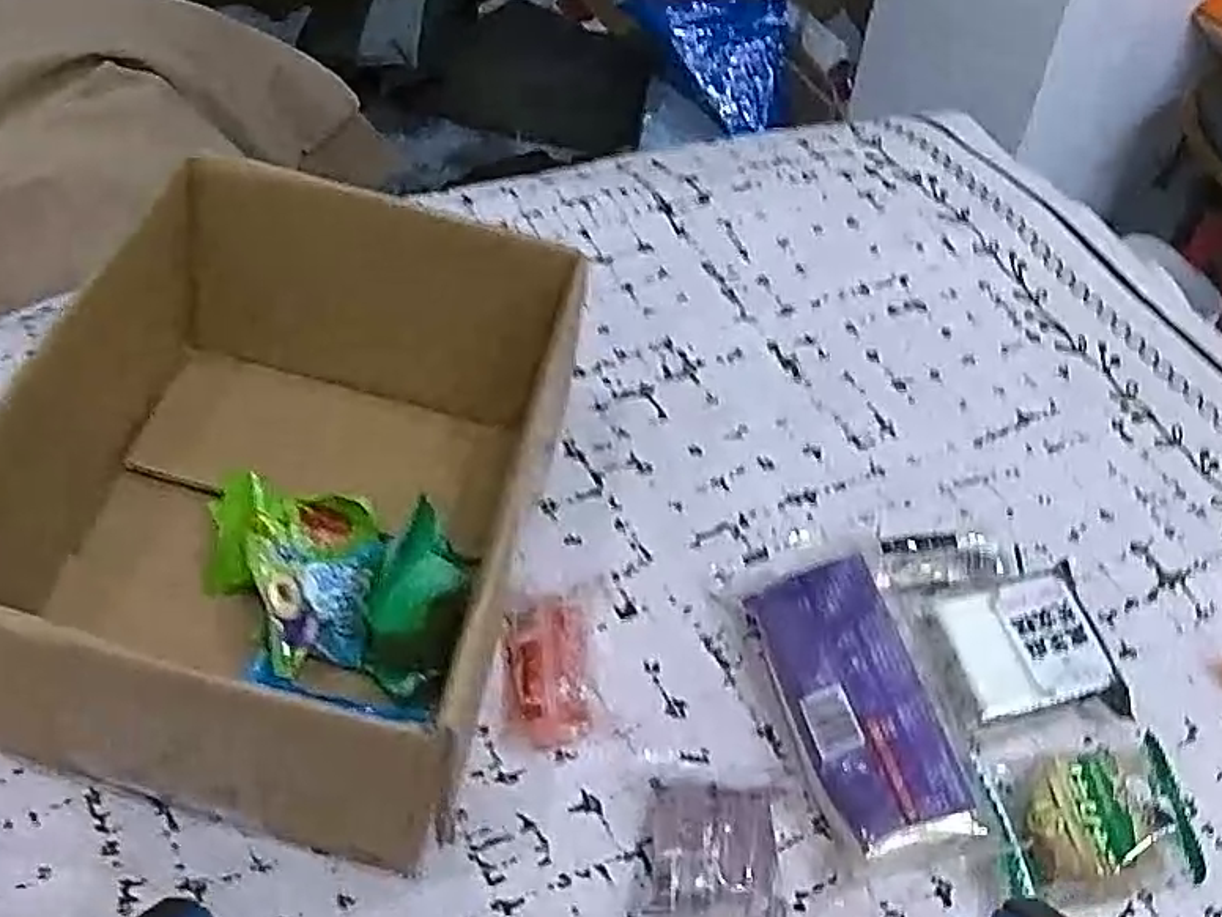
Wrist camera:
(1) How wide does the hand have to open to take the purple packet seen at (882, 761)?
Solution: From the image, the width of the purple packet seen at (882, 761) is estimated at 4.6 cm.
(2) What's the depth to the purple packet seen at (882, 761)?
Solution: Relative to the camera, the purple packet seen at (882, 761) sits at a depth of 35.2 cm.
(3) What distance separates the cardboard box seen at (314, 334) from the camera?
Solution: The camera is separated from the cardboard box seen at (314, 334) by 42.9 cm.
